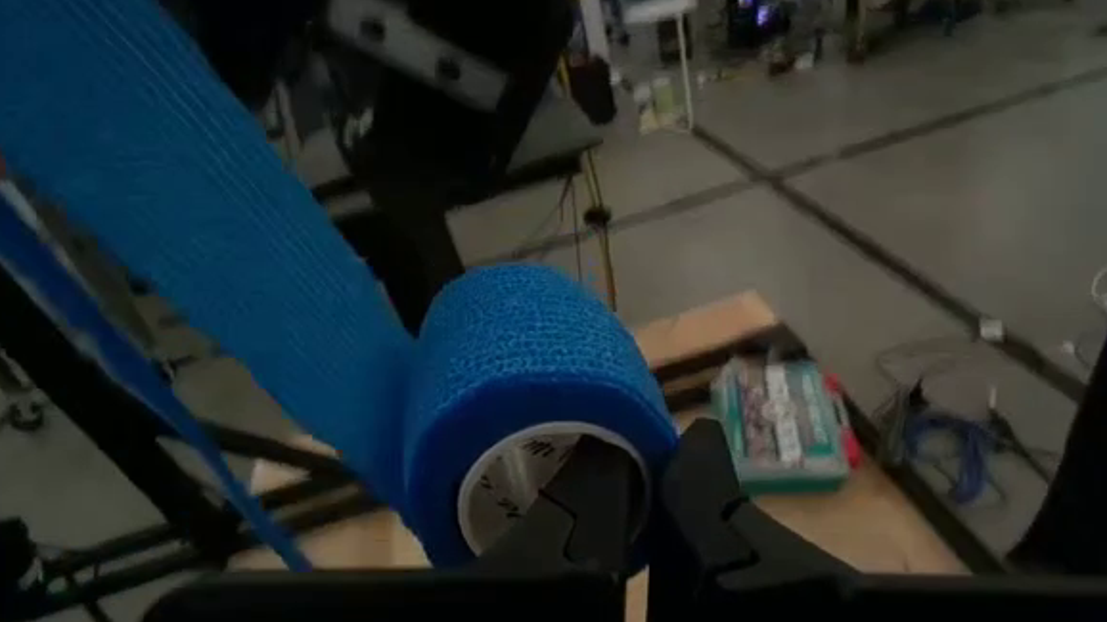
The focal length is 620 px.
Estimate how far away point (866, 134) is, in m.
3.042
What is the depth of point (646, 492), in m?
0.083
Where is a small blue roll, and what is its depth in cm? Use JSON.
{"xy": [529, 356], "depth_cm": 9.6}
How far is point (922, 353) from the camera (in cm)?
182.9
